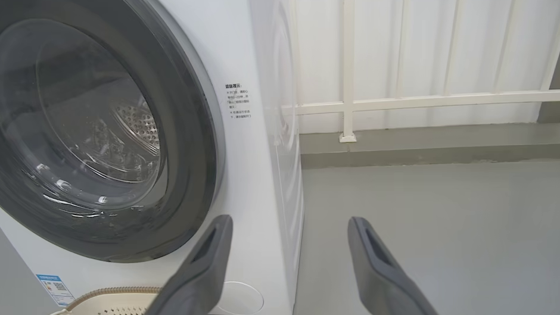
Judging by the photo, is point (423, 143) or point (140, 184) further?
point (423, 143)

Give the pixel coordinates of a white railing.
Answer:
(465, 96)

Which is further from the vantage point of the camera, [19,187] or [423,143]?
[423,143]

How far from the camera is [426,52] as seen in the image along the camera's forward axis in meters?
1.045

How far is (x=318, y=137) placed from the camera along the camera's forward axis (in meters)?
1.229

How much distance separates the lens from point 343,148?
1149mm

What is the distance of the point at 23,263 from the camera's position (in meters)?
0.834

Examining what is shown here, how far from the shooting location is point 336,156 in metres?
1.140

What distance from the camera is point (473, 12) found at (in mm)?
969

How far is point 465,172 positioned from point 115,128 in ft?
3.509

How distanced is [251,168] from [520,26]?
1.087m

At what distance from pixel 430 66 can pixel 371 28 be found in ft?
0.828

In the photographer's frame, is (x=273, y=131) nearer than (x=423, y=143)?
Yes

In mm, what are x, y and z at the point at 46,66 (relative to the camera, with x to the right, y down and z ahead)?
(-351, -136, 441)

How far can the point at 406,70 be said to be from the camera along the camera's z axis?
107.9 cm

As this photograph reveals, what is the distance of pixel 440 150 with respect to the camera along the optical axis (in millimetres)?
1085

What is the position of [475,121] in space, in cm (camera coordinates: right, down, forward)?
(79.3, -14.7, 119.3)

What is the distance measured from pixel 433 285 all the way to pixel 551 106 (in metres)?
0.984
